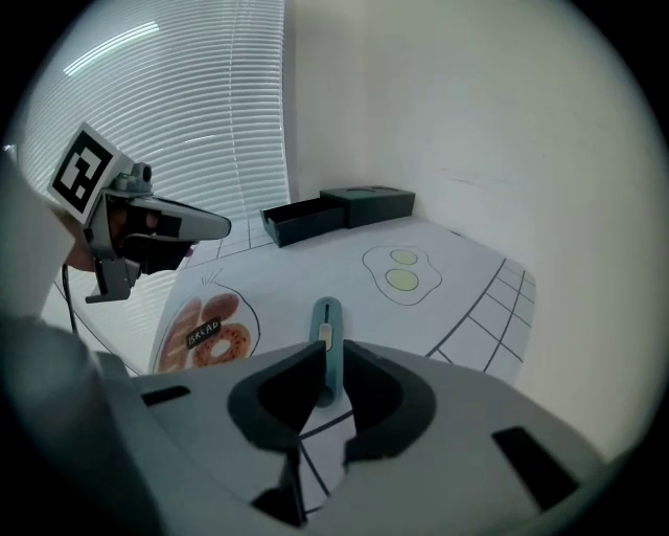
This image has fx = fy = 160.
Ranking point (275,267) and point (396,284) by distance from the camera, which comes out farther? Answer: point (275,267)
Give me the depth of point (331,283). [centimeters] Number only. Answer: 20.7
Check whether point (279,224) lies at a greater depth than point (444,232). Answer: no
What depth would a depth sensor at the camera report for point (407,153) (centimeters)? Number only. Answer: 37.9
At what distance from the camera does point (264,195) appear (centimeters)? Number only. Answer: 46.6
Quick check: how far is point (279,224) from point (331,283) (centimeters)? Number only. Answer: 14.4
